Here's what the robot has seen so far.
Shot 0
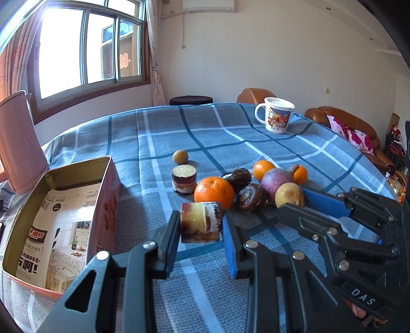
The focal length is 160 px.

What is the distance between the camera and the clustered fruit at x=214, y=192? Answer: roughly 0.171 meters
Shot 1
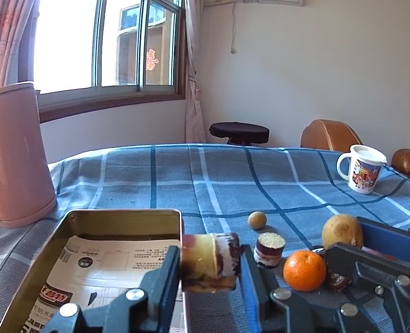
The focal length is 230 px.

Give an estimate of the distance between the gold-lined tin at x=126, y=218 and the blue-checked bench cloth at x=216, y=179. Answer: roughly 0.225 meters
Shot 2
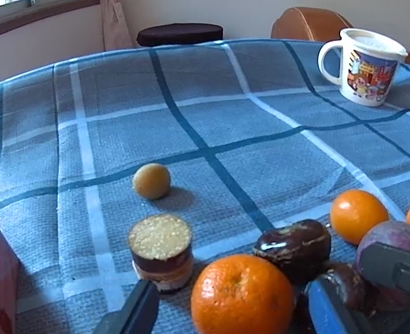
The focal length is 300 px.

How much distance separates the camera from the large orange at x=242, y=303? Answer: roughly 0.111 meters
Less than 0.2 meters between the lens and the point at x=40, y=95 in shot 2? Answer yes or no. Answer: no
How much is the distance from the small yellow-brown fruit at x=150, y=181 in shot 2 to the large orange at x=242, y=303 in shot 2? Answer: roughly 0.121 meters
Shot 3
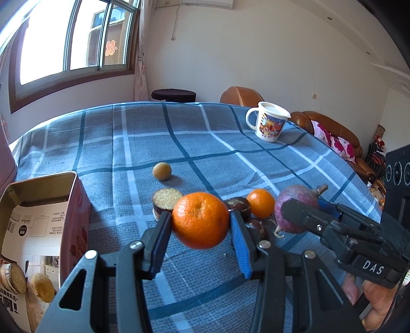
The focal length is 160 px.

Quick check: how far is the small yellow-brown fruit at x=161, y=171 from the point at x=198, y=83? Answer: roughly 2.372 meters
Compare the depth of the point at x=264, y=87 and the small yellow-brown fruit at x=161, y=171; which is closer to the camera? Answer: the small yellow-brown fruit at x=161, y=171
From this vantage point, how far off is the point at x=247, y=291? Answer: roughly 0.114 meters
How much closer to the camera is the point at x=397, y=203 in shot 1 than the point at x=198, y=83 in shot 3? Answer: 1.748 meters
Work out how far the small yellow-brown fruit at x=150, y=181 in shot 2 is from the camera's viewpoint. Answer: roughly 0.209 meters
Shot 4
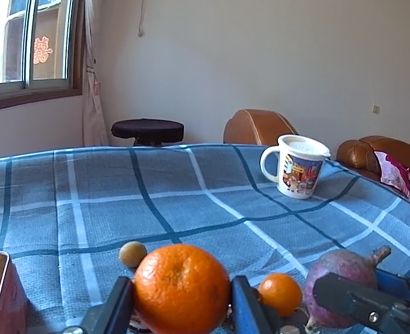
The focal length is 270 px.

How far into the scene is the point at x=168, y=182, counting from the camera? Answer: roughly 0.426 meters
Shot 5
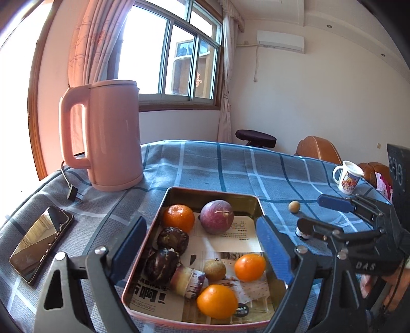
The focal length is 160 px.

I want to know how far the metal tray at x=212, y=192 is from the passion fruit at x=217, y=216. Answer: roughly 0.056 meters
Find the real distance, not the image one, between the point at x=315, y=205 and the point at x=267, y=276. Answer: roughly 0.262 meters
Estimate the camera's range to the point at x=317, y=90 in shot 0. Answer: roughly 1.821 meters
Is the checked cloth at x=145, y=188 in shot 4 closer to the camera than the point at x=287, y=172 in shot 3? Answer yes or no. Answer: no
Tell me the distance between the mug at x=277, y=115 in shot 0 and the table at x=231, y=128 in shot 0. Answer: roughly 0.149 meters
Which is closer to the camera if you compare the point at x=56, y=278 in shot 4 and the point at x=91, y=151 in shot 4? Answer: the point at x=56, y=278 in shot 4
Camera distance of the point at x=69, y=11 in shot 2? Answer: roughly 1.633 meters
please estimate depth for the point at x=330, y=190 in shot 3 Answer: roughly 0.273 meters
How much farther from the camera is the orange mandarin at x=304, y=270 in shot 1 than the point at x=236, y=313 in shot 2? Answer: 0.081 meters
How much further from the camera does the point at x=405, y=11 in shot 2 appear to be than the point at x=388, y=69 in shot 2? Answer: roughly 1.527 meters
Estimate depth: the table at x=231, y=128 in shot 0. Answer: roughly 0.437 meters
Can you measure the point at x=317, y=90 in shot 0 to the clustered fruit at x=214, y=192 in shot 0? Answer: roughly 2.977 meters
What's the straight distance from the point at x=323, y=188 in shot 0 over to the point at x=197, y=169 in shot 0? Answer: roughly 0.240 meters
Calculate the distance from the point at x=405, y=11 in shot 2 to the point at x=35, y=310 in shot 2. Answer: roughly 2.879 meters
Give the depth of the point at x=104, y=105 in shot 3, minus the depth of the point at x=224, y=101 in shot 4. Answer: -2.185 meters
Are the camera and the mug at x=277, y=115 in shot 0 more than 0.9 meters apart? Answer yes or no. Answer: no
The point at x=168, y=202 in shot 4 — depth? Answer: roughly 0.385 meters
